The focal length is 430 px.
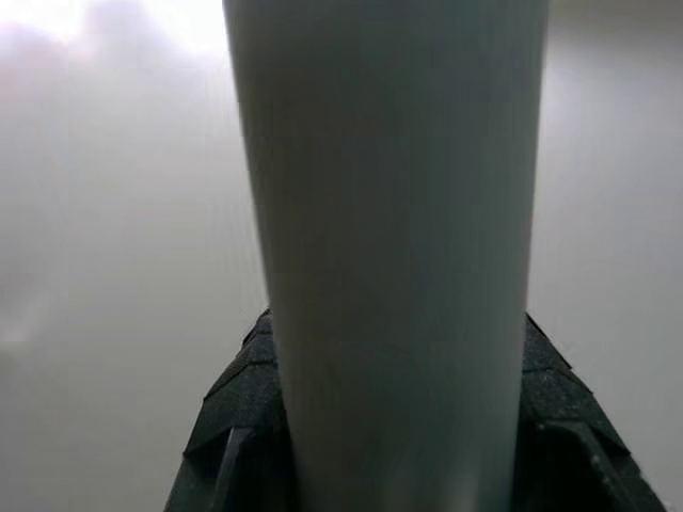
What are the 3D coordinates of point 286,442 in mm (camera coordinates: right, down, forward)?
(-8, 28, 63)

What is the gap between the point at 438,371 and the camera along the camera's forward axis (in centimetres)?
5.5

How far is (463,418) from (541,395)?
1.5cm

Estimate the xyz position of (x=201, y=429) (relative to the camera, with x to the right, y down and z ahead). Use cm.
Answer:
(-2.1, 2.6, 6.4)

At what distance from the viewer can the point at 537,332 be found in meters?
0.076

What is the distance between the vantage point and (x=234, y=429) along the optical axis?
0.061 m

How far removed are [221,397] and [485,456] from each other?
40 mm

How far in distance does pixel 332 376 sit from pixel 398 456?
14mm

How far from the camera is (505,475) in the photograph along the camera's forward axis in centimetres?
6.2

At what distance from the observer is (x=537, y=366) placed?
0.068 metres

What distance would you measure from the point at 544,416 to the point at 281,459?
0.038m

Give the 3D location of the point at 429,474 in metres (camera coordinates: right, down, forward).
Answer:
(0.012, 0.030, 0.057)

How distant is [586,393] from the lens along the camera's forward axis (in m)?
0.064

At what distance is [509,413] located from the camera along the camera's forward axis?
0.060 meters

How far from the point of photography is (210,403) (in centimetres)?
6.7

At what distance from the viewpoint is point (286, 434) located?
2.46 inches
